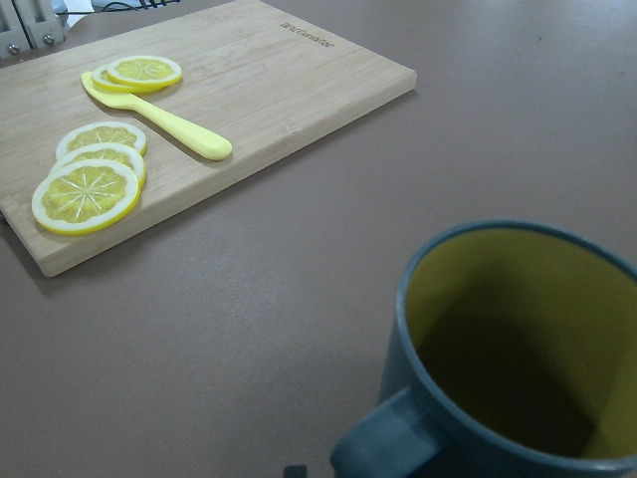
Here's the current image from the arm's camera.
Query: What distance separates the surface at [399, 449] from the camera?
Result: Its depth is about 0.116 m.
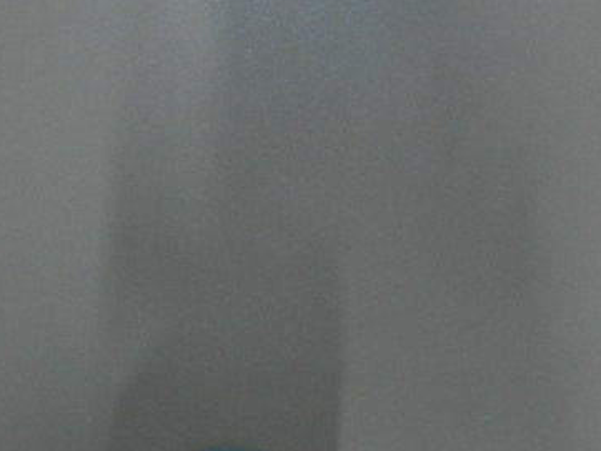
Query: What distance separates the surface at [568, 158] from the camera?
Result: Its depth is about 0.306 m.
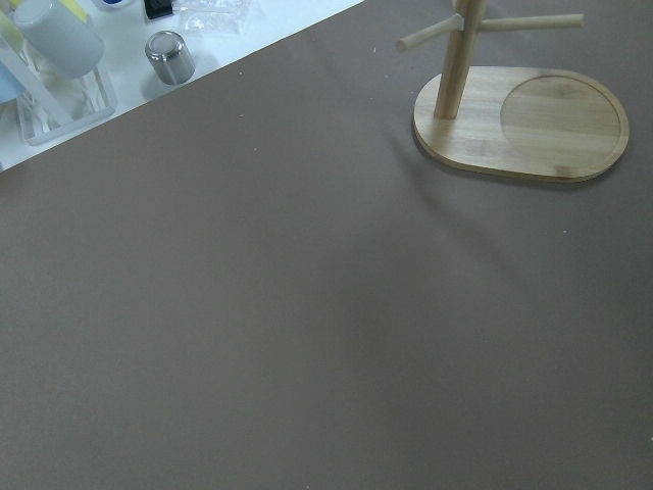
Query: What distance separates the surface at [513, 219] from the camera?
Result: Its depth is about 0.465 m.
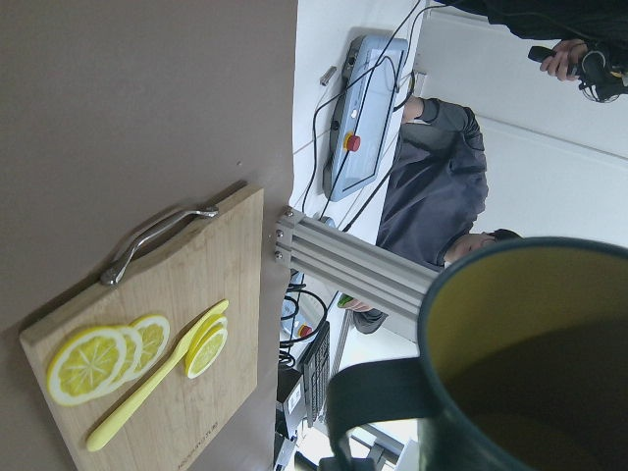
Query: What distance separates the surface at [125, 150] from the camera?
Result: Its depth is about 0.305 m.
